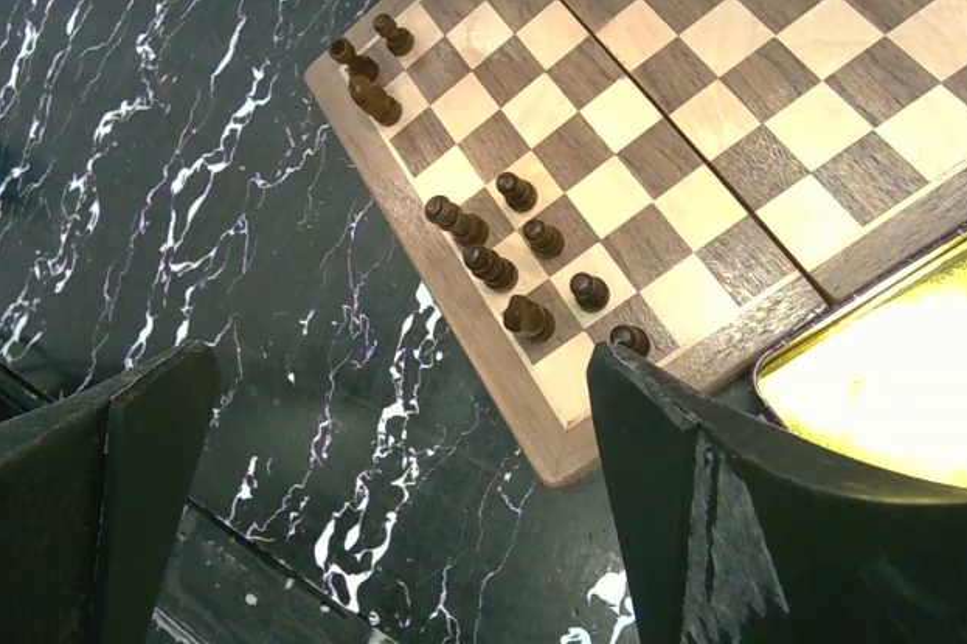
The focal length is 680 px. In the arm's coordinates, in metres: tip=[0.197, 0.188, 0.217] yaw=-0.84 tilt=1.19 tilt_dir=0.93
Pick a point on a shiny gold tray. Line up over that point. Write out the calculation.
Shiny gold tray: pixel (932, 384)
Where the gripper would land: (600, 413)
Error right in the image ≈ 0.135 m
Error up in the image ≈ 0.005 m
Image right, in the arm's axes = (cos(yaw), sin(yaw)) = (cos(-0.84), sin(-0.84)) = (0.667, -0.745)
Image up, in the arm's axes = (-sin(yaw), cos(yaw)) = (0.745, 0.667)
Move = error right × image right + error up × image up = 0.135 × (0.667, -0.745) + 0.005 × (0.745, 0.667) = (0.094, -0.097) m
Target = tip + move = (0.197, 0.188) + (0.094, -0.097) = (0.291, 0.091) m
Distance to move = √(0.094² + (-0.097)²) = 0.135 m
Lined up to begin with (within 0.02 m)? 0.135 ≥ 0.02, so no
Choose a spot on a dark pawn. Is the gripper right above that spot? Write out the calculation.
Dark pawn: pixel (488, 264)
Where the gripper would land: (600, 413)
Error right in the image ≈ -0.033 m
Error up in the image ≈ 0.065 m
Image right, in the arm's axes = (cos(yaw), sin(yaw)) = (cos(-0.84), sin(-0.84)) = (0.667, -0.745)
Image up, in the arm's axes = (-sin(yaw), cos(yaw)) = (0.745, 0.667)
Move = error right × image right + error up × image up = -0.033 × (0.667, -0.745) + 0.065 × (0.745, 0.667) = (0.026, 0.068) m
Target = tip + move = (0.197, 0.188) + (0.026, 0.068) = (0.223, 0.256) m
Distance to move = √(0.026² + 0.068²) = 0.073 m
Lined up (within 0.02 m)? 0.073 ≥ 0.02, so no
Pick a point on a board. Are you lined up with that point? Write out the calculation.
Board: pixel (520, 100)
Where the gripper would land: (600, 413)
Error right in the image ≈ -0.022 m
Error up in the image ≈ 0.160 m
Image right, in the arm's axes = (cos(yaw), sin(yaw)) = (cos(-0.84), sin(-0.84)) = (0.667, -0.745)
Image up, in the arm's axes = (-sin(yaw), cos(yaw)) = (0.745, 0.667)
Move = error right × image right + error up × image up = -0.022 × (0.667, -0.745) + 0.160 × (0.745, 0.667) = (0.105, 0.123) m
Target = tip + move = (0.197, 0.188) + (0.105, 0.123) = (0.302, 0.311) m
Distance to move = √(0.105² + 0.123²) = 0.162 m
Lined up (within 0.02 m)? 0.162 ≥ 0.02, so no
